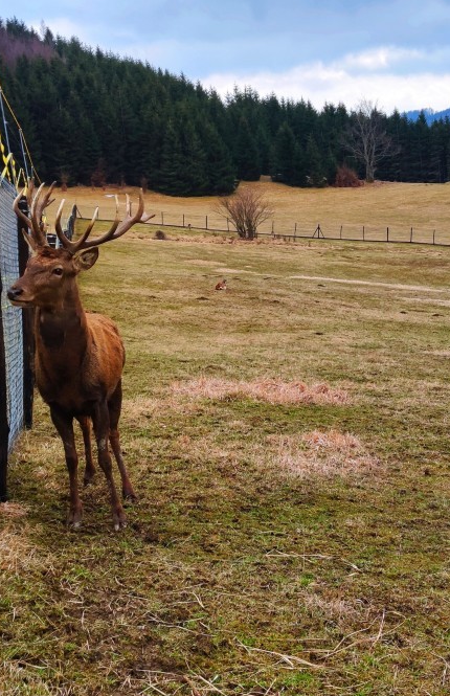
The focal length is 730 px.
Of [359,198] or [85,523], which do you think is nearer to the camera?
[85,523]

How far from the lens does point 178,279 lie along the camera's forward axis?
23116 mm

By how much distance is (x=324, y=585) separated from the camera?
5.24 metres

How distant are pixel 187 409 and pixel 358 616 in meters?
5.22

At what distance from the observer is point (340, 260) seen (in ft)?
118

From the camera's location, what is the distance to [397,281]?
29.6 metres

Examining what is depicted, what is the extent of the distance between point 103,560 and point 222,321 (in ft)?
38.2

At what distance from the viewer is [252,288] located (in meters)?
22.7

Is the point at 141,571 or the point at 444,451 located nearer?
the point at 141,571

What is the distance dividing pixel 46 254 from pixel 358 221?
197 ft

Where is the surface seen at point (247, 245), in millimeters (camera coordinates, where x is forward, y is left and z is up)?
(38968, -1232, 5511)

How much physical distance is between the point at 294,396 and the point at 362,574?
5.41 meters

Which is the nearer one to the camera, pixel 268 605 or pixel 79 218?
pixel 268 605

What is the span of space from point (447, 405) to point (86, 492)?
5813mm

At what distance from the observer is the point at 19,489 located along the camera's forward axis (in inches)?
277

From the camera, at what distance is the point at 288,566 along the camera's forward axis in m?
5.52

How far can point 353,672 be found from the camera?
13.9 ft

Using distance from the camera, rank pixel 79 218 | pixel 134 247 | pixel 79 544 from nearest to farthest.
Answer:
pixel 79 544 < pixel 134 247 < pixel 79 218

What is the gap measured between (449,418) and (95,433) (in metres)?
5.53

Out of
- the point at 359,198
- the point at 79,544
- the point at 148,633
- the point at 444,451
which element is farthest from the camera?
the point at 359,198

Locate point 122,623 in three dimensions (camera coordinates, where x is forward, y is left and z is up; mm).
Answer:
(4726, 602, -1661)

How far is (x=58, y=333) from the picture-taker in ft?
19.3

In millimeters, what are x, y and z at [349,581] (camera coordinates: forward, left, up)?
(5304, -892, -1649)
